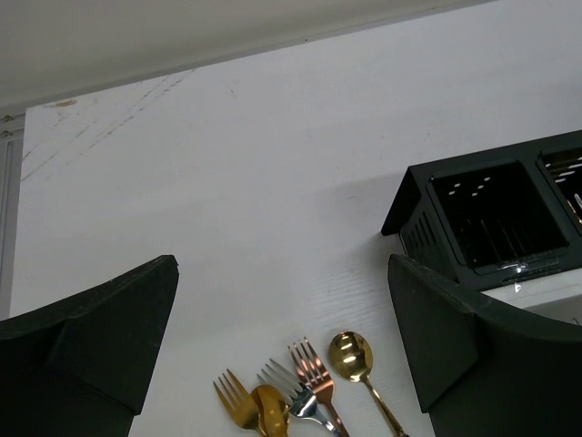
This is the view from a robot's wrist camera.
[INFO] the spot at 478,351 vs the forks at pixel 315,374 closest: The spot at 478,351.
[INFO] farther item, the spot at 413,295 vs the spot at 550,294: The spot at 550,294.
[INFO] Distance (the forks at pixel 315,374, the spot at 88,117): 44.8 cm.
[INFO] the spot at 178,37 observed depth: 51.1 cm.
[INFO] the spot at 95,68 ↔ the spot at 178,37 distance: 13.1 cm.
[INFO] the spot at 88,117 depth: 49.0 cm.
[INFO] the spot at 431,35 z distance from camera: 52.8 cm.
